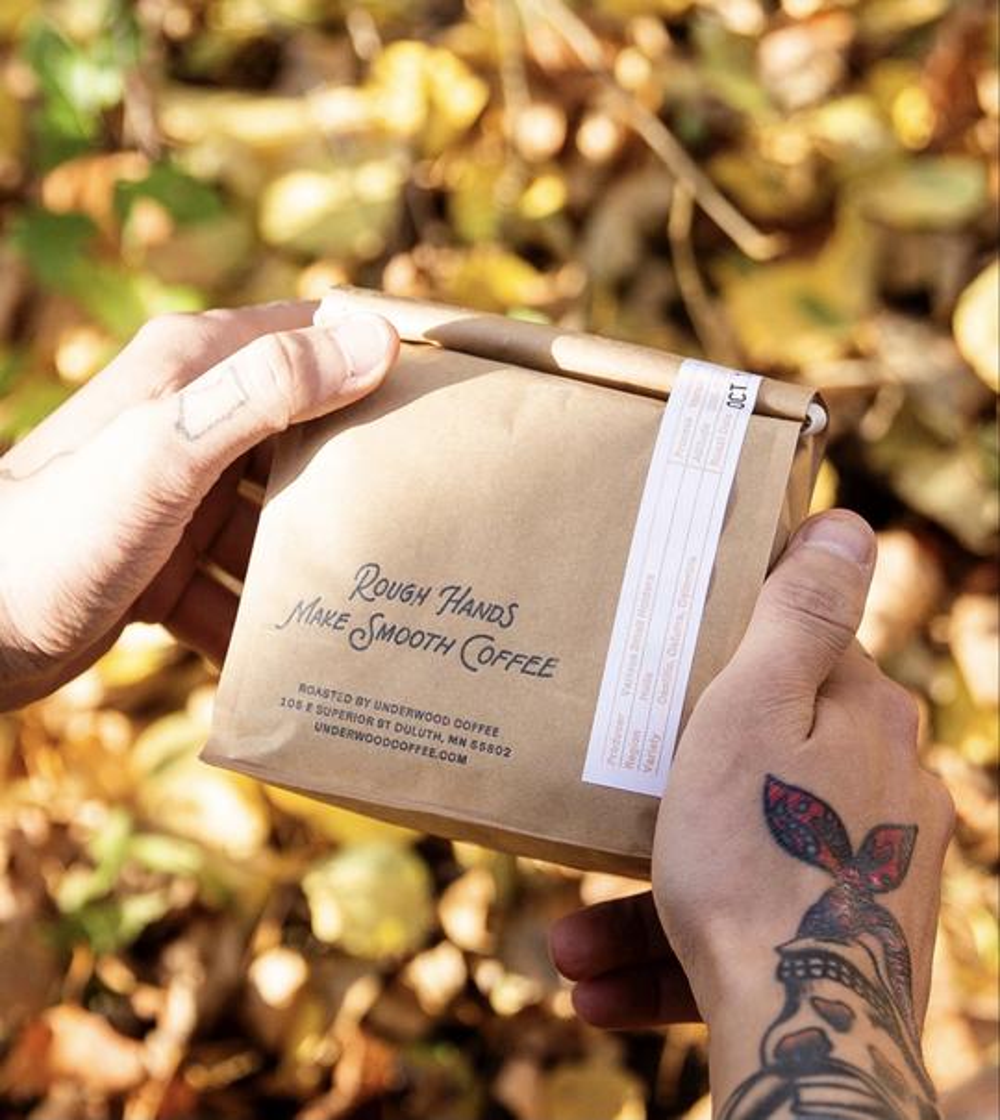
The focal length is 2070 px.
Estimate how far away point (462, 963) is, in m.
0.810
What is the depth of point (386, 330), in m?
0.586
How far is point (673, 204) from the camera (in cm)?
86.0
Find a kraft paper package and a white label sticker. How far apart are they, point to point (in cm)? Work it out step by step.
Kraft paper package: at (482, 584), depth ≈ 57.5 cm
White label sticker: at (669, 578), depth ≈ 56.6 cm
Offset across the image ≈ 5.1 cm
Depth offset = 57.5 - 56.6 = 0.9 cm
Distance = √(offset across the image² + depth offset²) = √(5.1² + 0.9²) = 5.2 cm
